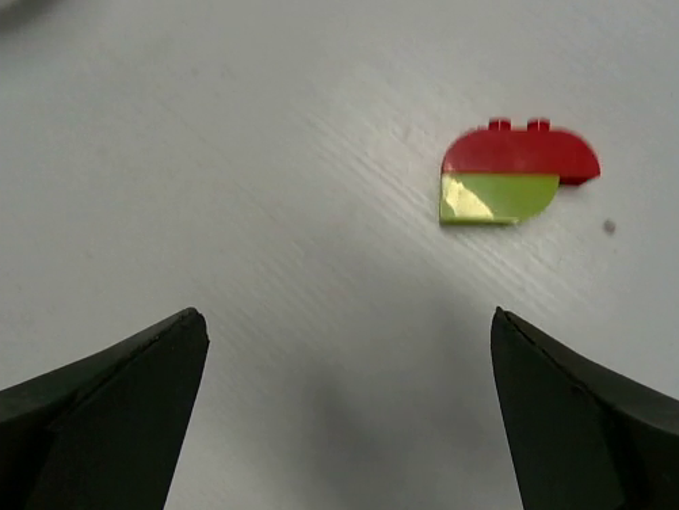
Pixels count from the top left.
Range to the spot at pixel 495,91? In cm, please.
24.4 centimeters.
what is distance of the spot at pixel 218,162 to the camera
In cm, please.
26.9 centimeters.
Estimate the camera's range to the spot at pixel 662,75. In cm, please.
23.0 centimeters.
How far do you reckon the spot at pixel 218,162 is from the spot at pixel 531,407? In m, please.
0.204 meters.
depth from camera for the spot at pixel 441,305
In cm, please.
24.8 centimeters.
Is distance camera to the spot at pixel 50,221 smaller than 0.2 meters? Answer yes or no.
No.
